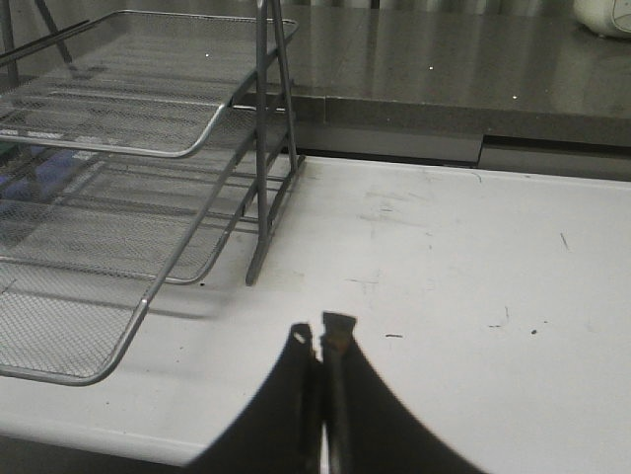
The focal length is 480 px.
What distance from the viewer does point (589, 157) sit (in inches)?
26.58

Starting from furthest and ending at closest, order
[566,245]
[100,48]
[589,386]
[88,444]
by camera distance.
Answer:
[100,48] > [566,245] > [589,386] > [88,444]

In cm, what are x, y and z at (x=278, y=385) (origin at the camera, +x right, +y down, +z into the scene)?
(-0.6, 2.8, 8.4)

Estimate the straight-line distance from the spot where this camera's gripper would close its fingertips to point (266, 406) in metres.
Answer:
0.040

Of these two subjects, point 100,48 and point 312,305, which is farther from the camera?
point 100,48

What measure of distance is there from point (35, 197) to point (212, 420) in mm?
373

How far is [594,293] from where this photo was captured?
499 millimetres

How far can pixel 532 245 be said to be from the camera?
56.4 cm

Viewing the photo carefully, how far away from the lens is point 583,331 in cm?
45.6

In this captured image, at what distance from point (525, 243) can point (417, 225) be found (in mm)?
123

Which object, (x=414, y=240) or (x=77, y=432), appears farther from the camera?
(x=414, y=240)

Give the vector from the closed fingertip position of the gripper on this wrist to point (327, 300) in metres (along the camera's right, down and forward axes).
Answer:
(0.012, 0.043, 0.369)

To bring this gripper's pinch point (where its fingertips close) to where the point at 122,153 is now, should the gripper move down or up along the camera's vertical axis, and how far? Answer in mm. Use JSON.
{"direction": "up", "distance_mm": 91}

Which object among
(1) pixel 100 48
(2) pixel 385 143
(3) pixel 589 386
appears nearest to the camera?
(3) pixel 589 386

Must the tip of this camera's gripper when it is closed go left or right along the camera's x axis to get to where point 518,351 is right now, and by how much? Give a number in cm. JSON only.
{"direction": "right", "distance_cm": 18.0}

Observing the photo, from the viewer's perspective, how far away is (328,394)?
0.088 meters

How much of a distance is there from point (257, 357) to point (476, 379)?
0.186 m

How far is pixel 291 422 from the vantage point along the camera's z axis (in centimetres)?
7.3

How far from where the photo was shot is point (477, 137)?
682 millimetres

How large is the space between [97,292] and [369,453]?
1.564ft

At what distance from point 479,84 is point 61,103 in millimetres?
563

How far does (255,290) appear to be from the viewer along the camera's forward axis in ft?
1.624

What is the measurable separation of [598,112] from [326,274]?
431 mm

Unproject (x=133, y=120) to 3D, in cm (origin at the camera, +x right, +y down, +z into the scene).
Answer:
(-16.6, -9.7, 45.4)

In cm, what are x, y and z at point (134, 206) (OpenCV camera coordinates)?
(-21.9, -2.3, 60.0)

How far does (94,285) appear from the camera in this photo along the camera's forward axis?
0.493 meters

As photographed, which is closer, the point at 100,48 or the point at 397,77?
the point at 100,48
